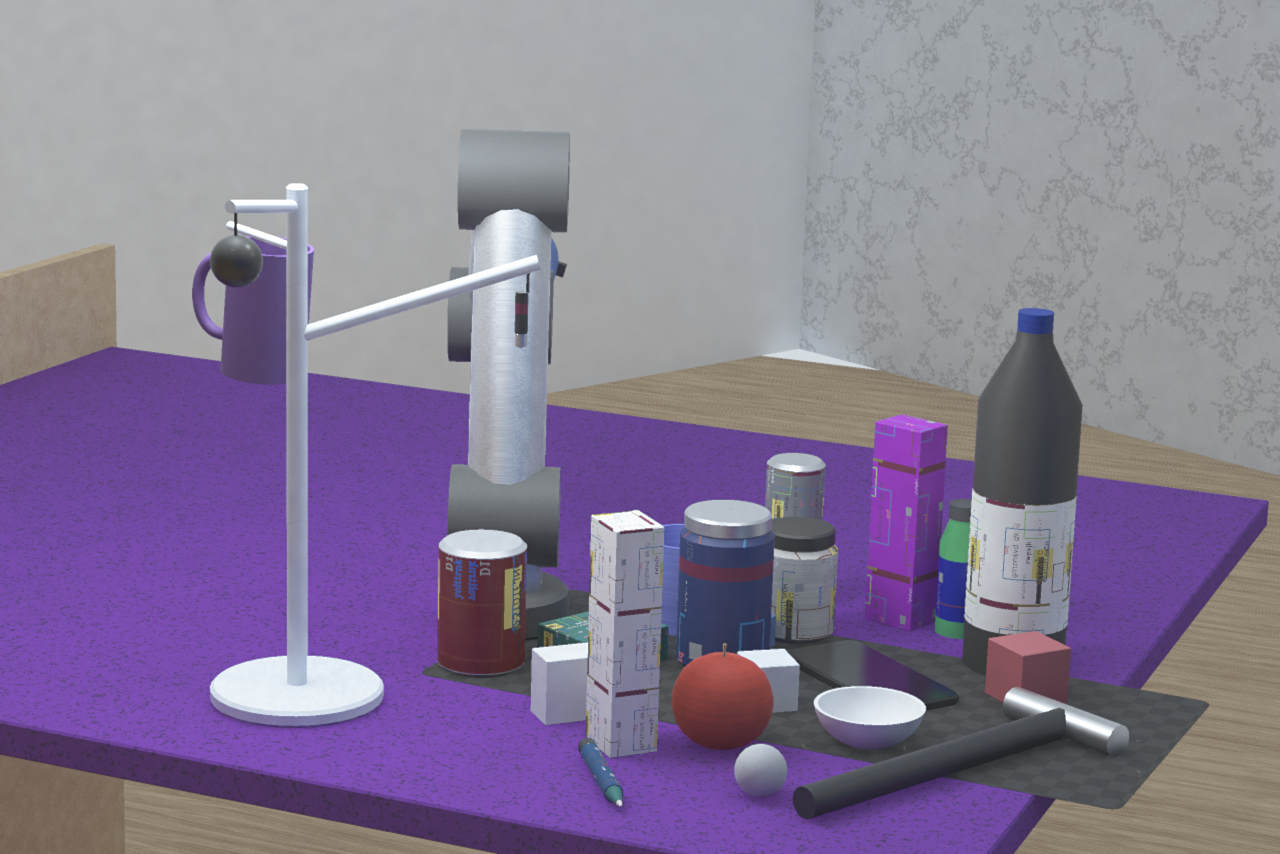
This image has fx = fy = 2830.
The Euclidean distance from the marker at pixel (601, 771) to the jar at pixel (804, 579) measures 0.4 meters.
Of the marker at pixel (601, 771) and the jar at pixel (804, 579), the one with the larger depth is the jar.
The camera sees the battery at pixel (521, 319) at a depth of 2.2 meters.
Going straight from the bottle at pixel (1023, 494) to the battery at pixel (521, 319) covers 0.5 meters.
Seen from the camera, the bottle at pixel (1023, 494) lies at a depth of 2.4 meters.
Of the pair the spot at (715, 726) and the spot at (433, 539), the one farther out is the spot at (433, 539).
